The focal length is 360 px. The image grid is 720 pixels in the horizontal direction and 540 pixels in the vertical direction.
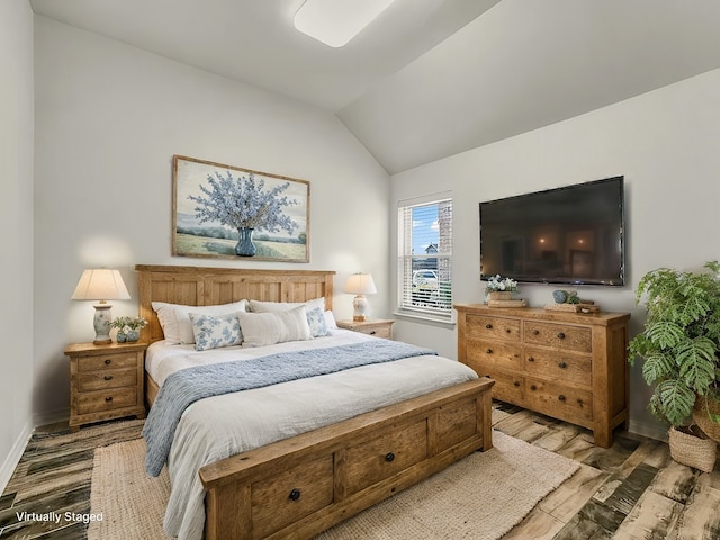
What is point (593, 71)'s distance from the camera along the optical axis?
2723mm

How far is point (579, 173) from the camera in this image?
3078mm

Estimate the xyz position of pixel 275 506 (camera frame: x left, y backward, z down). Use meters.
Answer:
(0.36, -1.51, 1.00)

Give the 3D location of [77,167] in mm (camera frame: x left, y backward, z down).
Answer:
(2319, -2936, -844)

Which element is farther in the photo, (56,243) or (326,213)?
(326,213)

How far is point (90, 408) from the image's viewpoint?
8.82 feet

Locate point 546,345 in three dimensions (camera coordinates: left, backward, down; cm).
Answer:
(-149, -287, 61)

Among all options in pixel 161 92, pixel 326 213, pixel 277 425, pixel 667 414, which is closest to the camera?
pixel 277 425

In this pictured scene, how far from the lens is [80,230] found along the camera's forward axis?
2.95 meters

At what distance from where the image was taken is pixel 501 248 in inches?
141

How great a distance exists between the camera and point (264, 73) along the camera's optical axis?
3.57 metres

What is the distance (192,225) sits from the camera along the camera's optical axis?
3459mm

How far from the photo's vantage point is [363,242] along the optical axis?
4.72m

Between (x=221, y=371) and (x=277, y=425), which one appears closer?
(x=277, y=425)

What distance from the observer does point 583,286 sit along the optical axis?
3.04 meters

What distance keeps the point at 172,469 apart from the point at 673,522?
7.94ft

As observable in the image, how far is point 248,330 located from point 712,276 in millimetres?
3332

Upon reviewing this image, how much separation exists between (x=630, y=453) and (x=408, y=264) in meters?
3.00

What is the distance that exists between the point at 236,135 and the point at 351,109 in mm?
1407

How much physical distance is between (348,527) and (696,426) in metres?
2.39

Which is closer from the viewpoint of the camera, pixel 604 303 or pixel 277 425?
pixel 277 425

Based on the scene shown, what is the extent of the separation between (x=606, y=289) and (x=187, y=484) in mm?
3169

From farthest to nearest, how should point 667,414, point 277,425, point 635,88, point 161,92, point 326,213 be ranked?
1. point 326,213
2. point 161,92
3. point 635,88
4. point 667,414
5. point 277,425
